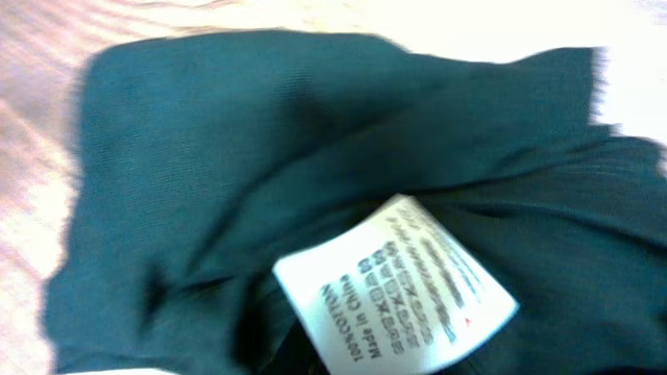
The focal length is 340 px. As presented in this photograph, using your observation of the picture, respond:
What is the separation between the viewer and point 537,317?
0.141 m

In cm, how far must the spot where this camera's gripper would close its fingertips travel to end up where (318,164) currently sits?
7.0

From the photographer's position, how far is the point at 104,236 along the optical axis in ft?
0.503

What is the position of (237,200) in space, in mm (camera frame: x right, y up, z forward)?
(-41, -6, 149)

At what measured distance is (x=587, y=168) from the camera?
0.483ft

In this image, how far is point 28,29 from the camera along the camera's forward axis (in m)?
0.197

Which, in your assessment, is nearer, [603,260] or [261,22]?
[603,260]

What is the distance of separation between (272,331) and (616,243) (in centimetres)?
15.4

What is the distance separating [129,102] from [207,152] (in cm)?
4.6

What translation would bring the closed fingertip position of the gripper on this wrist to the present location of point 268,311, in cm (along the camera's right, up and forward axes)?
(-2.8, -2.2, 5.8)

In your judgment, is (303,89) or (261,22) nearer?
(303,89)

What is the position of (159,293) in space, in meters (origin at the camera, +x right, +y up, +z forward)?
(-0.077, -0.048, 0.151)

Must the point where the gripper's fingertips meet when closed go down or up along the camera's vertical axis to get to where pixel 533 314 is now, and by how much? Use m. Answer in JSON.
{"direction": "down", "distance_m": 0.019}

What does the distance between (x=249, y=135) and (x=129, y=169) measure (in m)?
0.057

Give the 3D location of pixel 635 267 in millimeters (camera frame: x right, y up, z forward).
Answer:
(128, -34, 141)

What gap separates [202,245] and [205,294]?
22mm

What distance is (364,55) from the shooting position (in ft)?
0.497

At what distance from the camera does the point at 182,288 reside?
152 mm

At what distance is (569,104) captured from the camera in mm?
148

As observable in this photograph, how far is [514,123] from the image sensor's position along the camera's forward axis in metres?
0.147

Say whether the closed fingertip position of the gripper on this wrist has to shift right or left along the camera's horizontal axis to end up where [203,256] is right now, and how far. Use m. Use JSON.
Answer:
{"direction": "left", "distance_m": 0.057}

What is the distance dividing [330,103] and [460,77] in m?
0.058

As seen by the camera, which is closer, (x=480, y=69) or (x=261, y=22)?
(x=480, y=69)

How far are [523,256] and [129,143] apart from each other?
180 millimetres

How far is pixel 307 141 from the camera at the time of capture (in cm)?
15.0
